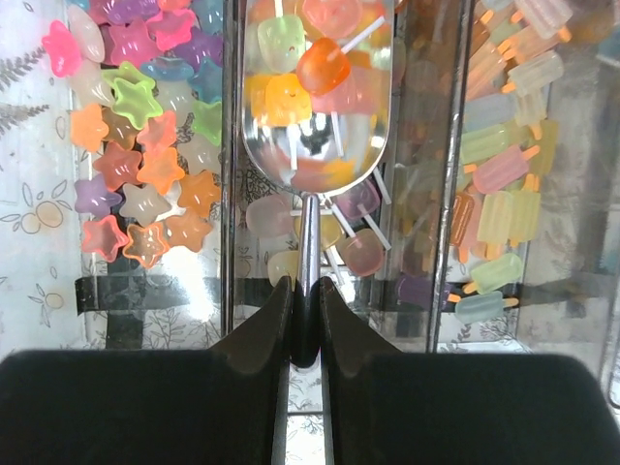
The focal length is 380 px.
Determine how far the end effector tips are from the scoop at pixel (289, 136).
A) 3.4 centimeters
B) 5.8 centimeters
B
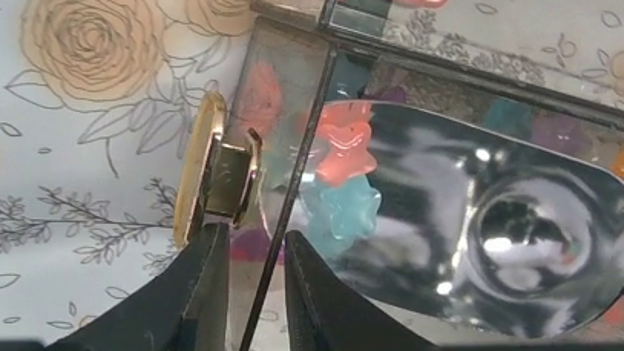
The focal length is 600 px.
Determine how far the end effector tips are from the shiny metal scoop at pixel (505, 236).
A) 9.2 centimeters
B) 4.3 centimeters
A
